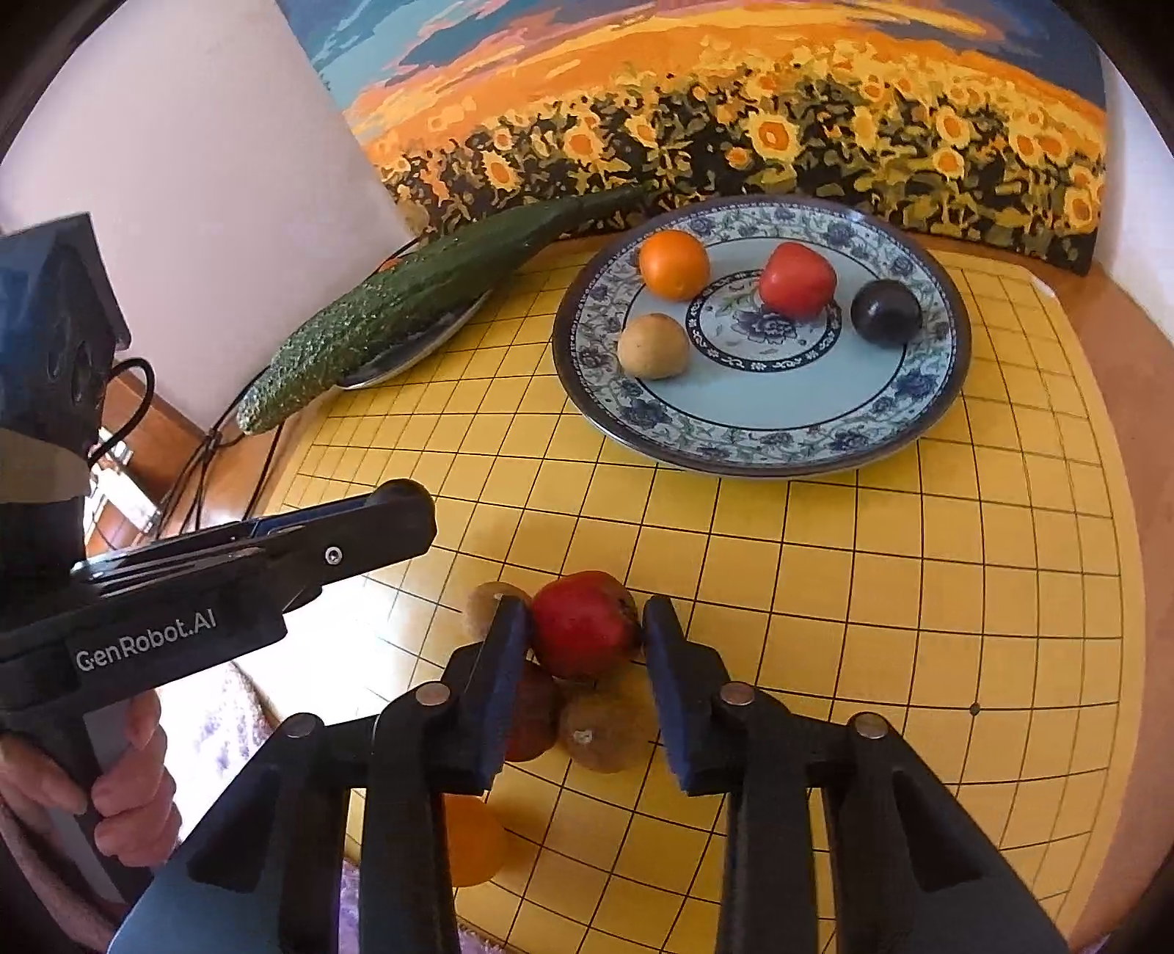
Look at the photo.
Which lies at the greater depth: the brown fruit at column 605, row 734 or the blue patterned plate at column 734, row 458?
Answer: blue patterned plate
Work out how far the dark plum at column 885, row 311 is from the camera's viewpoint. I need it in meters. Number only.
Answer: 0.126
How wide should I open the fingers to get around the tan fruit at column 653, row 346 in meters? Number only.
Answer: 0.027
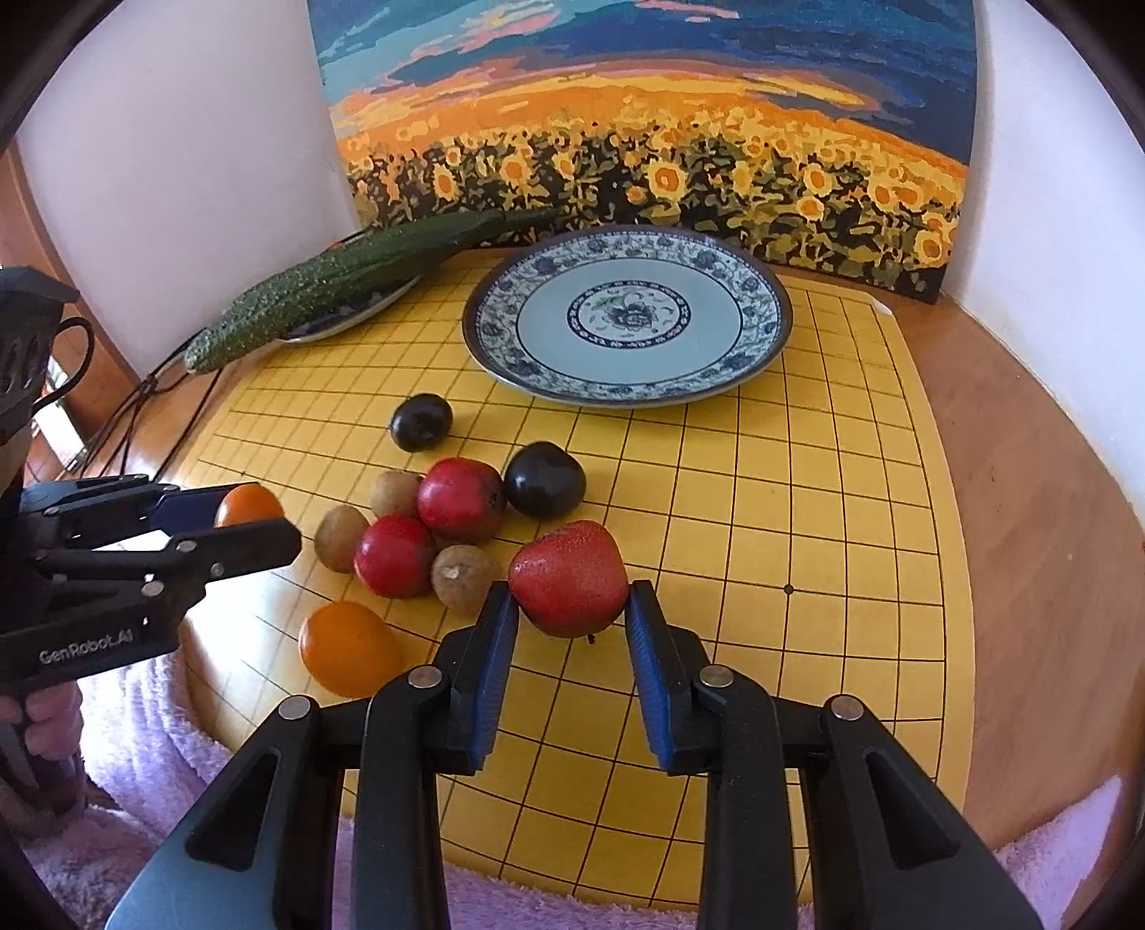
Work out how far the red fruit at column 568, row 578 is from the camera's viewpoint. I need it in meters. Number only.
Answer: 0.105
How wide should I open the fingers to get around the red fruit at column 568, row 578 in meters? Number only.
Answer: 0.029
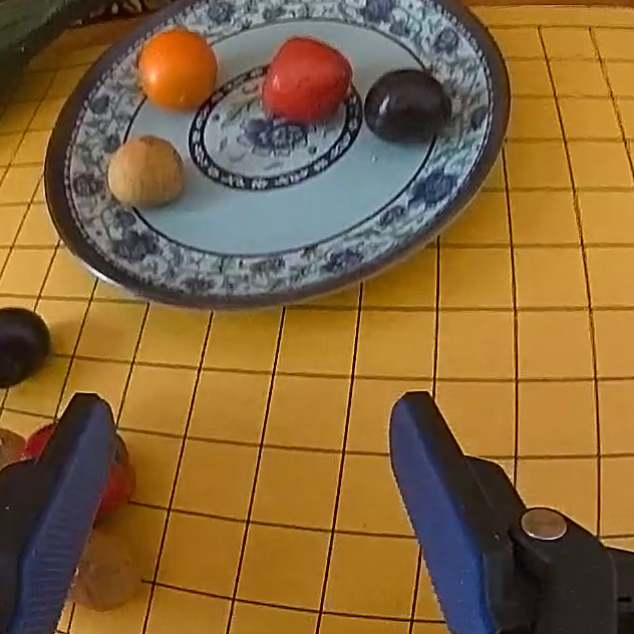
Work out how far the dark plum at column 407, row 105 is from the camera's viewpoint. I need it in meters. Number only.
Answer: 0.192
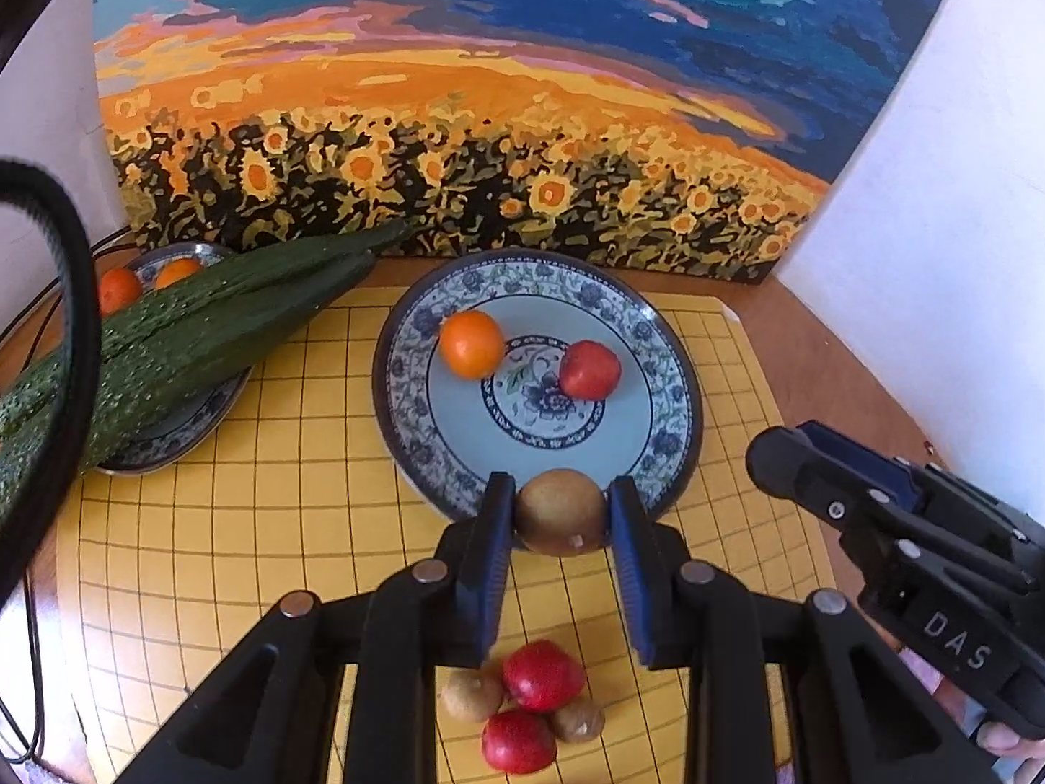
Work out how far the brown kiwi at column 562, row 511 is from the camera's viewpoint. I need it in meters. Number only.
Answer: 0.108
